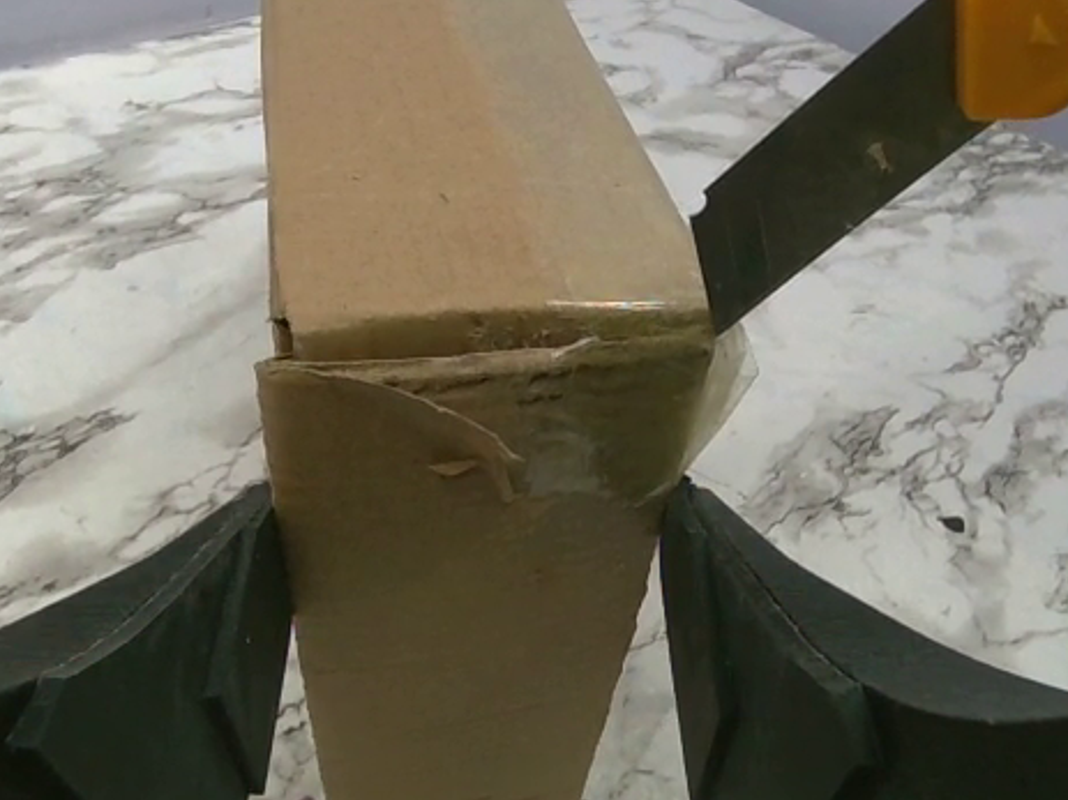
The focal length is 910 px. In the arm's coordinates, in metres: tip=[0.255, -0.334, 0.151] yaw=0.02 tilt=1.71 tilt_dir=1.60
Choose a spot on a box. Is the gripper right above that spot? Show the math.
Box: pixel (446, 180)
Going straight down, the gripper lands at: (478, 510)
Offset right in the image ~ -0.008 m
Offset up in the image ~ 0.028 m
Image right, in the arm's axes = (cos(yaw), sin(yaw)) = (cos(0.02), sin(0.02)) = (1.000, 0.020)
Image up, in the arm's axes = (-sin(yaw), cos(yaw)) = (-0.020, 1.000)
Move = offset right * image right + offset up * image up = -0.008 * (1.000, 0.020) + 0.028 * (-0.020, 1.000) = (-0.009, 0.028) m
Target = tip + move = (0.255, -0.334) + (-0.009, 0.028) = (0.246, -0.306) m
Length of the move = sqrt((-0.009)**2 + 0.028**2) = 0.029 m
Lined up (within 0.02 m)? 0.029 >= 0.02, so no
